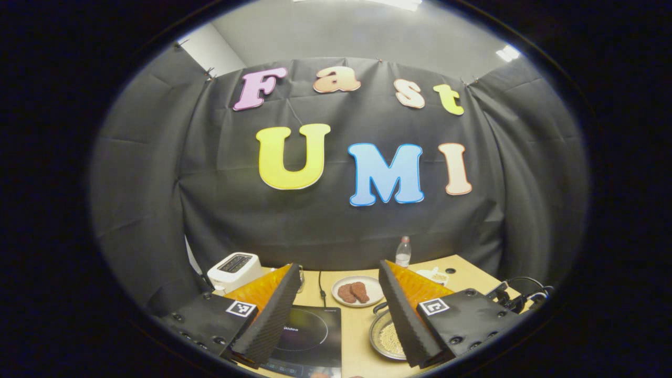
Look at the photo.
Estimate the camera's range to the spot at pixel 226,166. In cm, please. Tell me briefly.
=> It's 70.9 centimeters away.
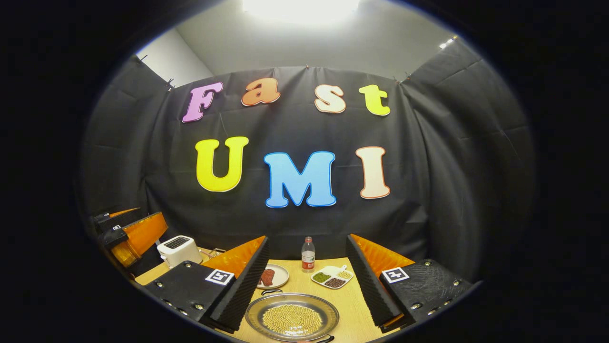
Estimate the camera's range to the spot at pixel 216,152. In cm, please. Tell me briefly.
=> It's 69.1 centimeters away.
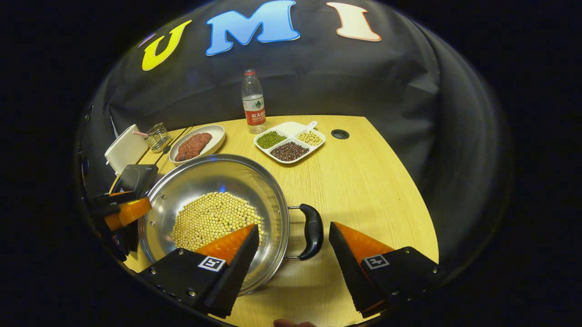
Estimate the camera's range to the spot at pixel 390,126. In cm, please. Tell me briefly.
=> It's 47.2 centimeters away.
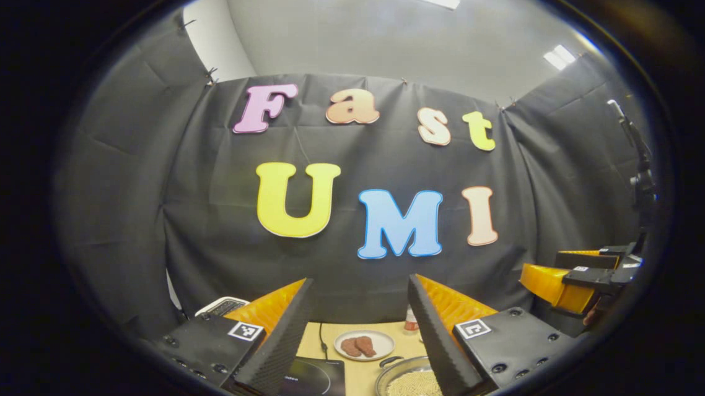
Estimate the camera's range to the spot at pixel 473,103. In cm, please. Tell me briefly.
=> It's 95.1 centimeters away.
